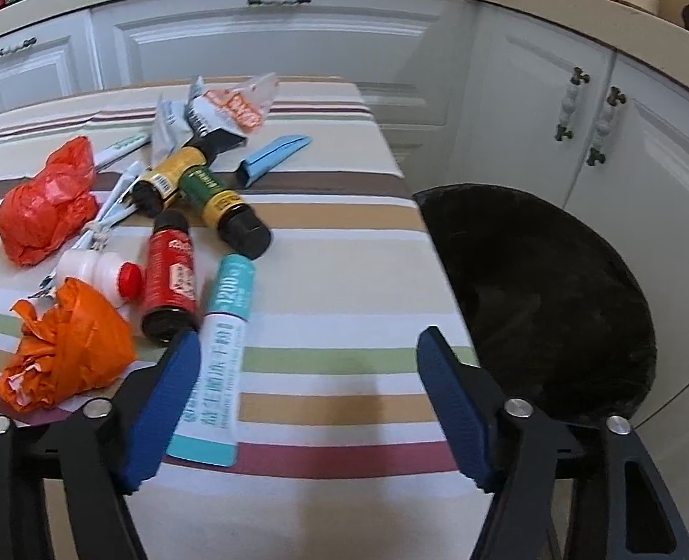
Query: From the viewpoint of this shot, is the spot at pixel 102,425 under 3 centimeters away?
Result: No.
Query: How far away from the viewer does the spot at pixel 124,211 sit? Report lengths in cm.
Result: 18.9 centimeters.
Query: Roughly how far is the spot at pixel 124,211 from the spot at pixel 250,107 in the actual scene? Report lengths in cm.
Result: 15.9 centimeters.
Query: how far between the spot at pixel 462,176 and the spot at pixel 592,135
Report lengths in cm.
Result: 43.0 centimeters.
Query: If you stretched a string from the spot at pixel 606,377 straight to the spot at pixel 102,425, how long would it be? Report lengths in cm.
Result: 38.8 centimeters.
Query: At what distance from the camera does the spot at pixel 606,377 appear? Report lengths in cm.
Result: 29.1 centimeters.
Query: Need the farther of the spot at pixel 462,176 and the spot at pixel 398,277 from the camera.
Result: The spot at pixel 462,176.
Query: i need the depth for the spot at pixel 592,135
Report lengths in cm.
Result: 42.0 centimeters.
